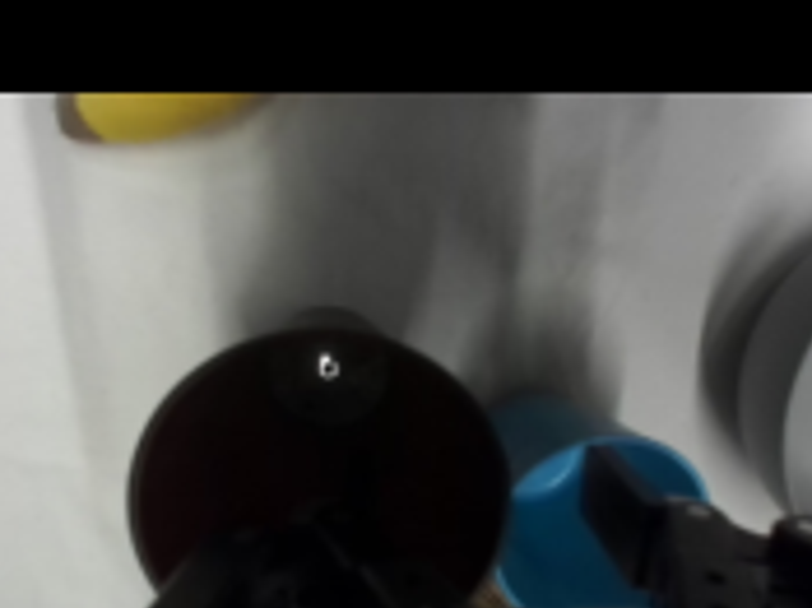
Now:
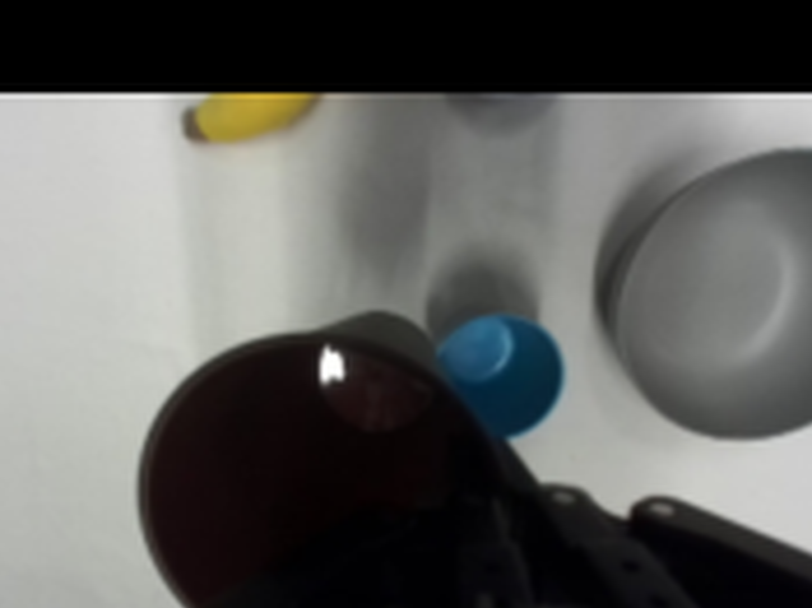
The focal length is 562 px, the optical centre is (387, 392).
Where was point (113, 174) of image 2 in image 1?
out of view
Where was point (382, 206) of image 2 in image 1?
[385, 241]
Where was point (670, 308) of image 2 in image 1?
[809, 385]
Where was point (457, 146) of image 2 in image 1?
[501, 147]
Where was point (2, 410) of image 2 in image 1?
out of view
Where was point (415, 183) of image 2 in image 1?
[435, 205]
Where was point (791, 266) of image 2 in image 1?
out of view
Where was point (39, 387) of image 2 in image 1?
out of view
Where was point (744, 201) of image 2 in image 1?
out of view
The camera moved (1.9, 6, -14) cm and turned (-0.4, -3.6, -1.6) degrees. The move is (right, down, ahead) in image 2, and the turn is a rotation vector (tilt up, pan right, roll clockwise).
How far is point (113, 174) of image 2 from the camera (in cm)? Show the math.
Same point in image 1: out of view, so can't triangulate
Depth ≈ 37.9 cm
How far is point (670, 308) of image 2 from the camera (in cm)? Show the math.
Same point in image 1: (809, 385)
Lens distortion: small
Without the rotation = (809, 385) rotated by (0.4, 3.6, 1.6) degrees = (867, 394)
Parallax in x = 867 − 670 = 197 px
Pixels from centre = 867 − 387 = 480 px
Depth = (focal length × move right − pixels from centre × move ahead) ÷ parallax = (562 × 1.9 − 480 × (-14)) ÷ 197 = (1067.8 − (-6720)) ÷ 197 = 7787.8 ÷ 197 = 39.5 cm
